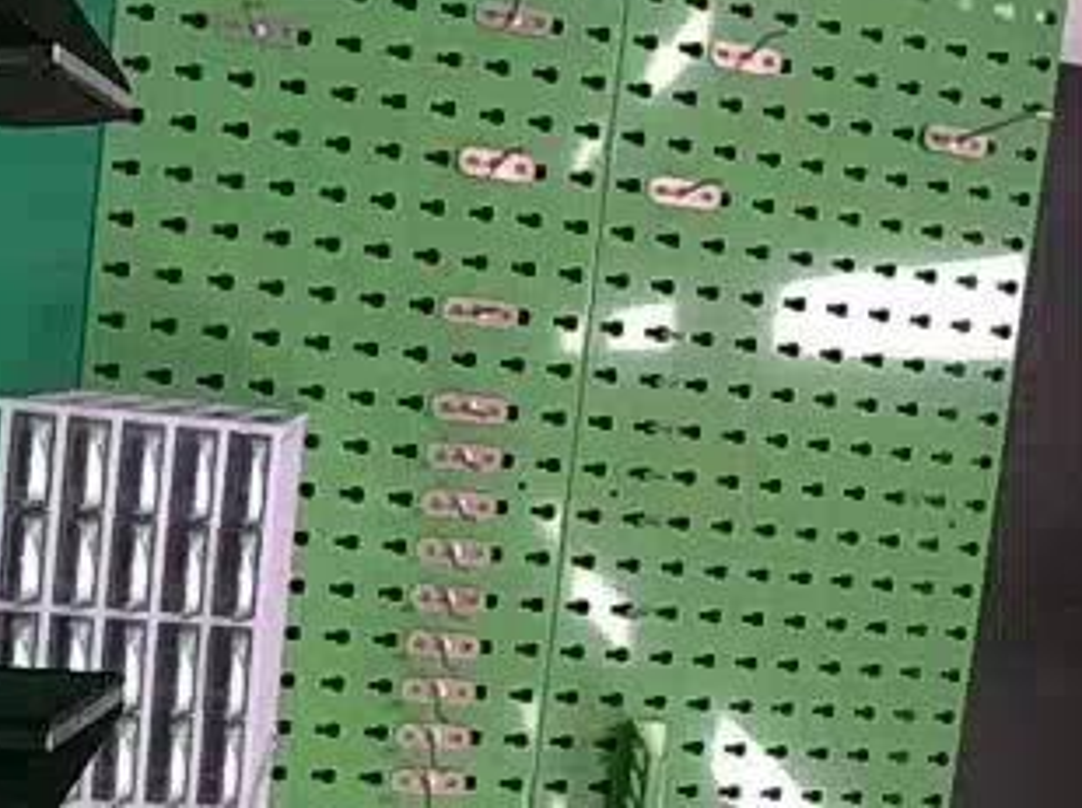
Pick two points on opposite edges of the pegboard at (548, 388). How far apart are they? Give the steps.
True size ≈ 93.9 cm
Endpoints: (131, 388), (1006, 388)
Size in the image = 1006 - 131 = 875 px
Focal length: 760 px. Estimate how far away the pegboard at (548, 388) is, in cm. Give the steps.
Distance = focal length * true size / size in the image = 760 * 93.9 / 875 = 81.6 cm
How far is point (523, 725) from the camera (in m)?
0.803
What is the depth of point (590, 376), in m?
0.790
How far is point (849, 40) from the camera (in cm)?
80.5
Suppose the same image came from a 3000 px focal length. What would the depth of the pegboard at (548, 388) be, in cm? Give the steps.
Distance = focal length * true size / size in the image = 3000 * 93.9 / 875 = 321.9 cm
